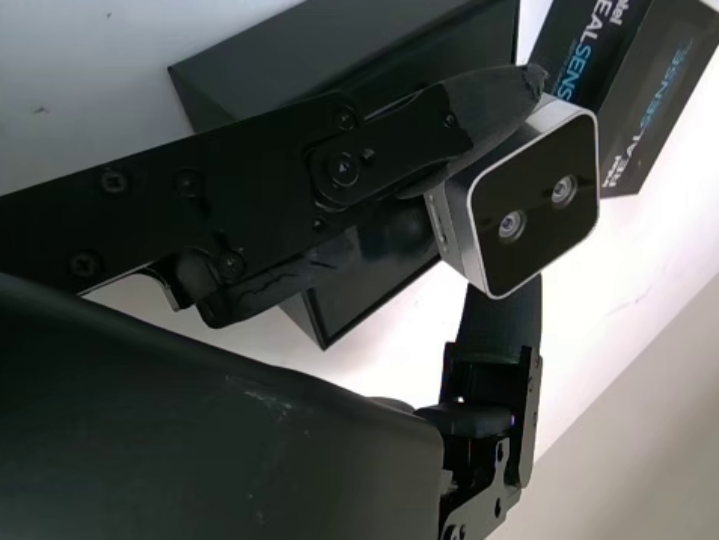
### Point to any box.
<361, 77>

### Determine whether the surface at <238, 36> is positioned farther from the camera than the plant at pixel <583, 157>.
can't see any plant

